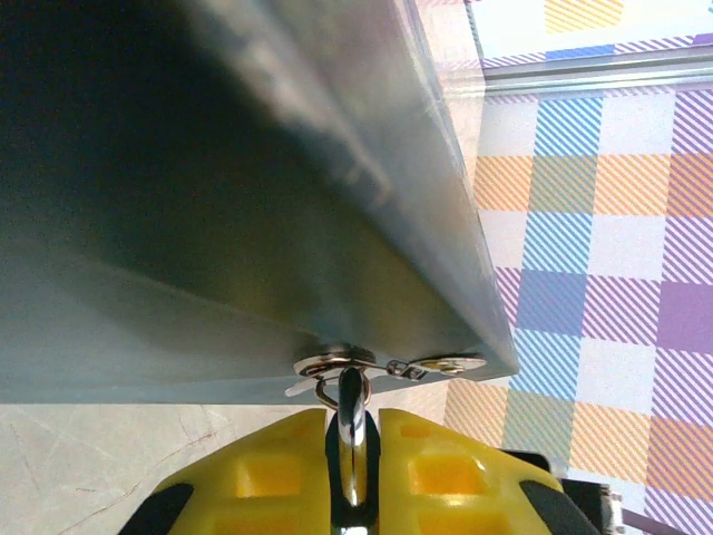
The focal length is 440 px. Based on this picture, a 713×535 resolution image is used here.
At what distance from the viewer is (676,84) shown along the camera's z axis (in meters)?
0.600

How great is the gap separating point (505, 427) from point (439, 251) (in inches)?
25.24

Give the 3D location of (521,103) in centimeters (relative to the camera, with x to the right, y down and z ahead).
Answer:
(27.2, -26.2, 68.8)

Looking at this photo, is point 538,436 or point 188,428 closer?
point 188,428

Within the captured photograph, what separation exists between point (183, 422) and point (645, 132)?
704 mm

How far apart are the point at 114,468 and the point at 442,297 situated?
5.03 inches

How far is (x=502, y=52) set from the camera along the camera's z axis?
644 mm

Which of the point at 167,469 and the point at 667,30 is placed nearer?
the point at 167,469

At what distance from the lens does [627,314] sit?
588mm

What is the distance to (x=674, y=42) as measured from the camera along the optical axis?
0.576 m

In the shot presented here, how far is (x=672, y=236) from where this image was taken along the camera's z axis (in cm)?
58.1

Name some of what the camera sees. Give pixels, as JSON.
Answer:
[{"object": "metal rings", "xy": [334, 362]}]

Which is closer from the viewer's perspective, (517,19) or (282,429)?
(282,429)

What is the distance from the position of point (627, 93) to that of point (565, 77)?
90 mm

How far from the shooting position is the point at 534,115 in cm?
67.8

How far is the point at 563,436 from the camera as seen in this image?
596 mm

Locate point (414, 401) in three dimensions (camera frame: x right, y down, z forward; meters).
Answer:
(0.068, 0.139, 0.457)

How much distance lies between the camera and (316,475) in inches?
2.61
